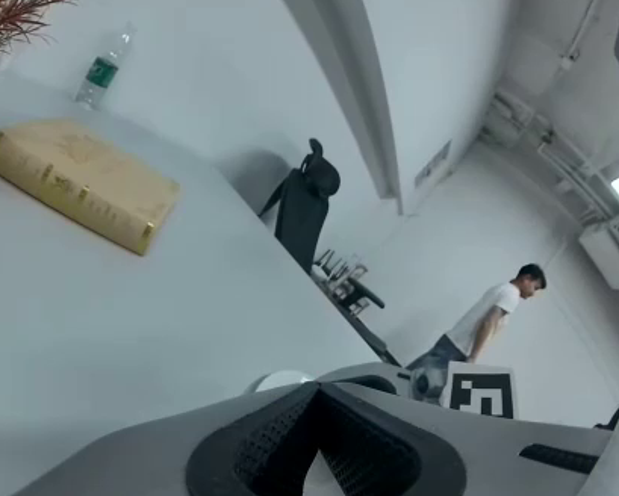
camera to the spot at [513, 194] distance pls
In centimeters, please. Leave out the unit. 226.0
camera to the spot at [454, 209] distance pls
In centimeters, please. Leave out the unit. 254.9
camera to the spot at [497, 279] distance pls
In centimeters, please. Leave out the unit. 224.5
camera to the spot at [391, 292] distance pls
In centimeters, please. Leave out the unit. 272.8
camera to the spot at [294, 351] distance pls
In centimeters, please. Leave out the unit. 29.5
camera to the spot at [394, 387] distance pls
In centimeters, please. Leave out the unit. 20.1
